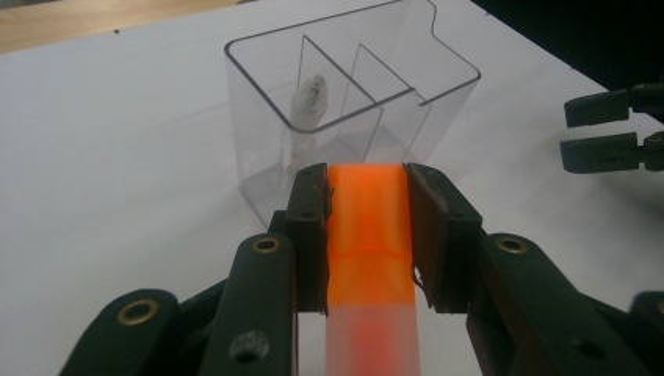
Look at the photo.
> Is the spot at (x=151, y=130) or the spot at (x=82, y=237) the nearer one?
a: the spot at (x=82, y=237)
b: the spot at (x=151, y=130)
a
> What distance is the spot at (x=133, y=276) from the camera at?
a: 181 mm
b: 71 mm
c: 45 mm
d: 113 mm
a
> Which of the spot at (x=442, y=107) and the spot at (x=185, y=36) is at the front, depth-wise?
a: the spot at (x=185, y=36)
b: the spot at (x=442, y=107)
b
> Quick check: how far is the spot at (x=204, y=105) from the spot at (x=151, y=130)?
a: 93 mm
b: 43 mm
b
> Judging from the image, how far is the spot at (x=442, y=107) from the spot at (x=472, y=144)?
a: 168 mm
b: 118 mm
b
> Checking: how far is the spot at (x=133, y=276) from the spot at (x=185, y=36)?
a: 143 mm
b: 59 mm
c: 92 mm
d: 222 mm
d
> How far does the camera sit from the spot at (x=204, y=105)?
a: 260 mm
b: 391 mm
a
